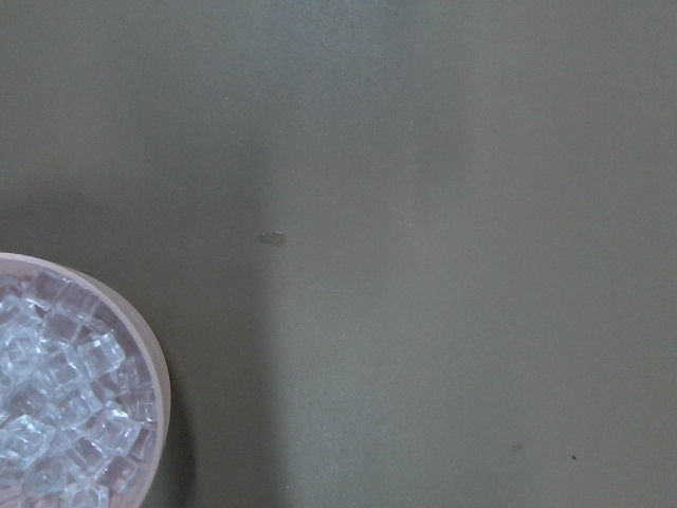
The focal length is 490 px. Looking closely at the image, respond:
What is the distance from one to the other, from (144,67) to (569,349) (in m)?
0.404

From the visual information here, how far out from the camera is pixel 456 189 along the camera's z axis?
1.274 feet

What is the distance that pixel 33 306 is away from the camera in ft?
1.072

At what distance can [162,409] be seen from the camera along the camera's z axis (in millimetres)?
297

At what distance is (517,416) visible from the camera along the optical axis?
15.43 inches

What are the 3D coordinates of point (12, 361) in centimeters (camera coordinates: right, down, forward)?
(-21.7, 7.2, 32.3)

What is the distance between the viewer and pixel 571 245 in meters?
0.390

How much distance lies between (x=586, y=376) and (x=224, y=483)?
0.301 meters

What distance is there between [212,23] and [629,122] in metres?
0.340

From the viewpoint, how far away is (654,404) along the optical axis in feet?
1.291

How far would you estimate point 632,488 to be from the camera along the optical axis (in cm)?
39.4

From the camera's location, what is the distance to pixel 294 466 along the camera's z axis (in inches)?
15.31

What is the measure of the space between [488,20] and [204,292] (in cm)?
31.1

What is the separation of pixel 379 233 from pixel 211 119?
6.29 inches

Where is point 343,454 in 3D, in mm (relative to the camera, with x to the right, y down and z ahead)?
(3, 161, 390)

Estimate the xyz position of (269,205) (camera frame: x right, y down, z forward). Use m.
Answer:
(-0.056, -0.037, 0.386)

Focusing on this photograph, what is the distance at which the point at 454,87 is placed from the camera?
38.7 cm

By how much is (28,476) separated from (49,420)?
4.3cm
